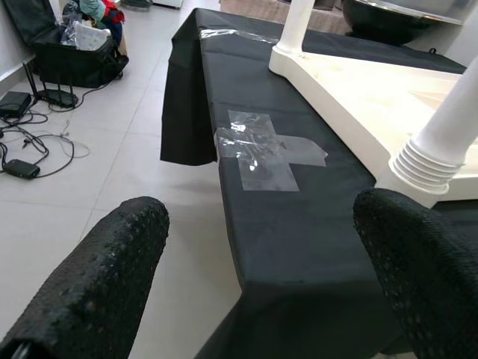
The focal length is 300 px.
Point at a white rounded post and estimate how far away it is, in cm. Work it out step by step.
Location: (299, 14)
Opposite edges: (285, 23), (306, 28)
Apparent span = √((306 − 285)² + (28 − 23)²) = 22 px
Real span ≈ 3.2 cm
Distance from the camera = focal length × real span ÷ apparent span = 300 × 3.2 ÷ 22 = 43.6 cm
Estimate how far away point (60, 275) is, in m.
0.06
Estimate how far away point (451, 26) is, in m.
1.05
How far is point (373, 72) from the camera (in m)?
0.53
